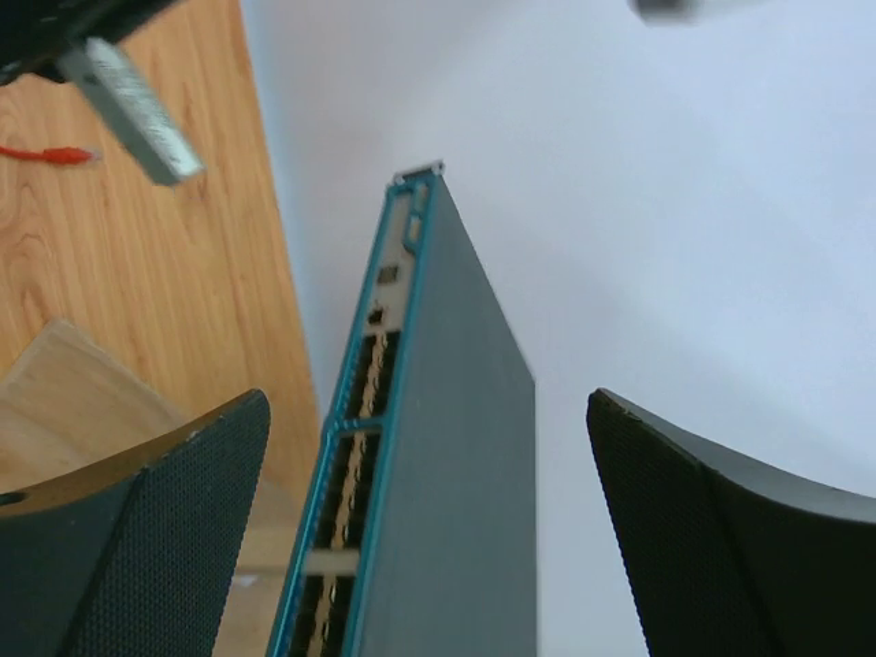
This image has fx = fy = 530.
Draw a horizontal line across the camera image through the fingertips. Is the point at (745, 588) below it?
Yes
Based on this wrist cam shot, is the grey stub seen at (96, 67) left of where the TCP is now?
Yes
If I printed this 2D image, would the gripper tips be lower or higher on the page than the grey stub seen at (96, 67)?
Lower
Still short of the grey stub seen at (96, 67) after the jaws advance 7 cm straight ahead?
No
